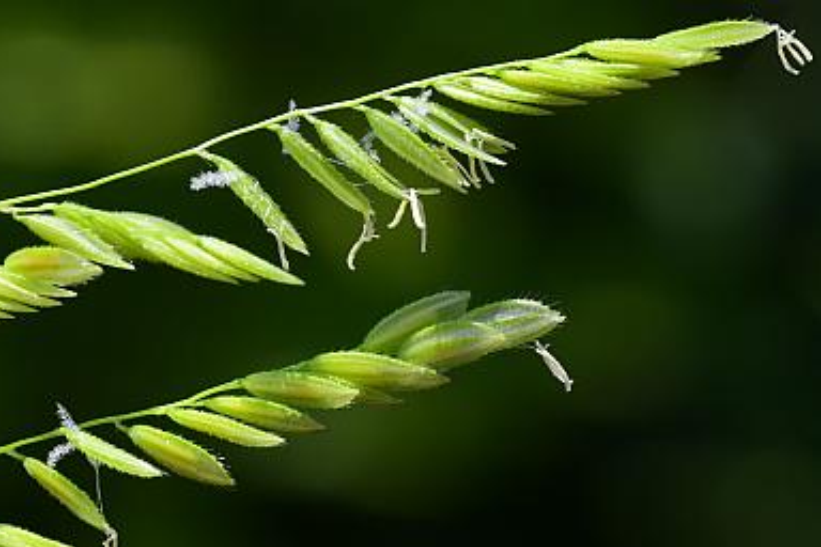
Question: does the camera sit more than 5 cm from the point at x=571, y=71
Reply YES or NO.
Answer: YES

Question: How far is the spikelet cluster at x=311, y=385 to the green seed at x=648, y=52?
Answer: roughly 1.2 cm

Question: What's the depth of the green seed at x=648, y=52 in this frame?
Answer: roughly 6.6 cm

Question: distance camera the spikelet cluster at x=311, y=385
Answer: roughly 6.8 cm

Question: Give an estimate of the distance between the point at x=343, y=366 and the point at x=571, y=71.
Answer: roughly 0.9 cm

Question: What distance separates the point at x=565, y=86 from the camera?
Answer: roughly 6.6 cm

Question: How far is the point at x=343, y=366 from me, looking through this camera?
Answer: roughly 6.8 cm

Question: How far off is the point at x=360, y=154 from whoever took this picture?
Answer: roughly 7.0 cm

